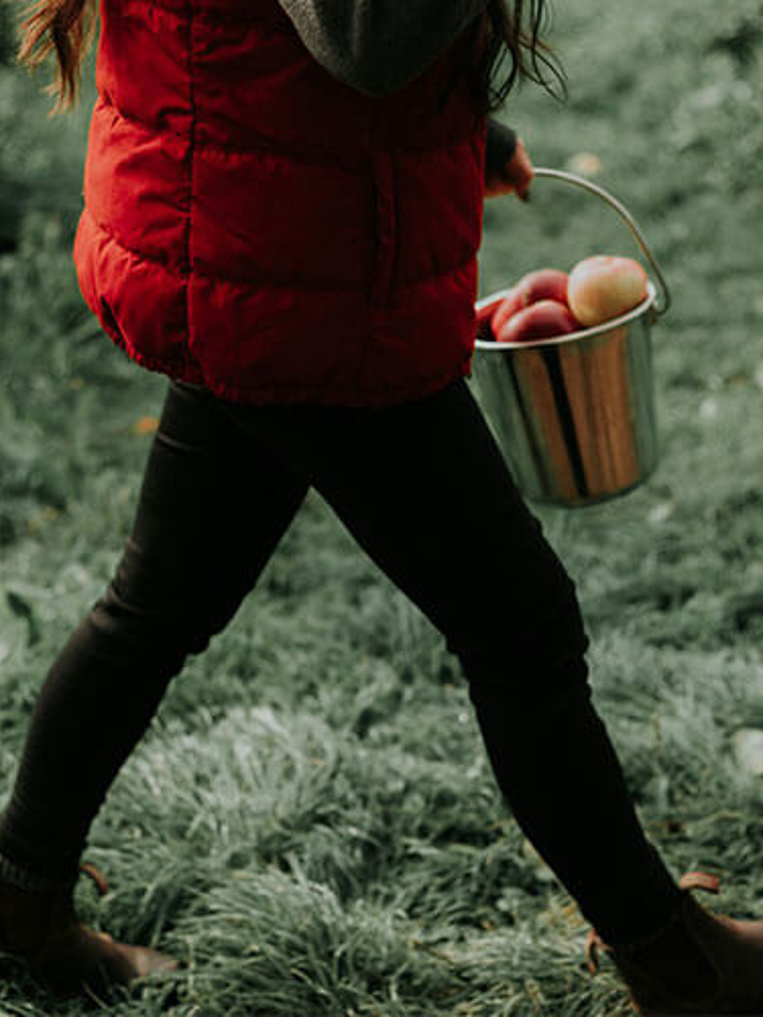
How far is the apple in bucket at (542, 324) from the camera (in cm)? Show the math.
Edges: (495, 333), (573, 315)
Real span ≈ 11.6 cm
Span in pixels = √((573 - 495)² + (333 - 315)²) = 80 px
Focal length ≈ 1390 px
Distance from the camera = focal length × real span / span in pixels = 1390 × 11.6 / 80 = 201.6 cm
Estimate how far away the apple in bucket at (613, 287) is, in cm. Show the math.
Edges: (566, 291), (649, 291)
Real span ≈ 12.2 cm
Span in pixels = 649 - 566 = 83 px
Distance from the camera = focal length × real span / span in pixels = 1390 × 12.2 / 83 = 204.3 cm
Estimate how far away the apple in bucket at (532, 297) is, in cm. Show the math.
Edges: (490, 319), (567, 291)
Real span ≈ 12.6 cm
Span in pixels = √((567 - 490)² + (319 - 291)²) = 82 px
Distance from the camera = focal length × real span / span in pixels = 1390 × 12.6 / 82 = 213.6 cm
